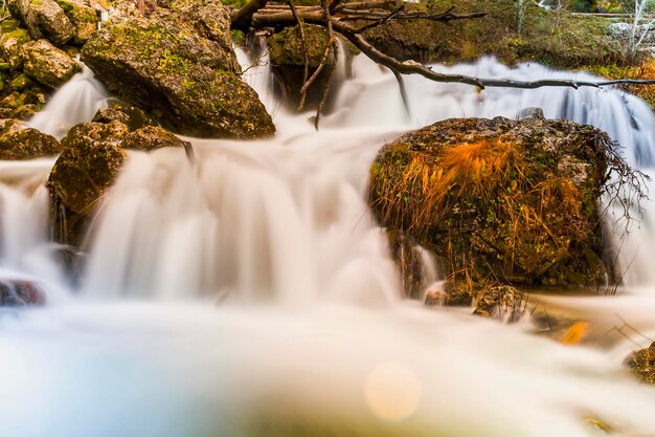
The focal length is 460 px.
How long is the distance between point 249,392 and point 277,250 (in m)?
1.62

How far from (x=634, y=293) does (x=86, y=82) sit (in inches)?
264

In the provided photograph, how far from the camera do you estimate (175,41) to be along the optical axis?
5281 mm

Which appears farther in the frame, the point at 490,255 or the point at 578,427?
the point at 490,255

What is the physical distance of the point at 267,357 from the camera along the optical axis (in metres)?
2.73

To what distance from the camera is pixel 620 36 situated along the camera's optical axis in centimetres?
1027

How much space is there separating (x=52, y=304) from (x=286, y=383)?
6.45 feet

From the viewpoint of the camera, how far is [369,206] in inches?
157

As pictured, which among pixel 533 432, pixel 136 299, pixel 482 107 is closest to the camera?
pixel 533 432

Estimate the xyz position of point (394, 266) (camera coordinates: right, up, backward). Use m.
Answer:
(0.54, -0.38, -3.68)

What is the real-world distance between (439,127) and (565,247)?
1.52m

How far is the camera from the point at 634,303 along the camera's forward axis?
138 inches

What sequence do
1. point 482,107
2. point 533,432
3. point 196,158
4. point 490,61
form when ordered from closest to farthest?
point 533,432 < point 196,158 < point 482,107 < point 490,61

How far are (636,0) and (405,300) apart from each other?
10046 millimetres

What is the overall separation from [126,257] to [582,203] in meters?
3.65

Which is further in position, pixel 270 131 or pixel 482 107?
pixel 482 107

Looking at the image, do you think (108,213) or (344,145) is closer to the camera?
(108,213)

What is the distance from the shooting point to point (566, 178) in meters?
3.64

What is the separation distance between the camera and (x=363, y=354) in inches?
109

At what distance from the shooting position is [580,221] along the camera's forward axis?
3580 mm

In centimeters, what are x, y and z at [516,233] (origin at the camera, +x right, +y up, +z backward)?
(144, -11, -351)

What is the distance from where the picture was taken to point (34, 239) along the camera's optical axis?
3.82 m

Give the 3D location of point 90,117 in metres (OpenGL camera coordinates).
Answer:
(-3.09, 1.31, -6.01)
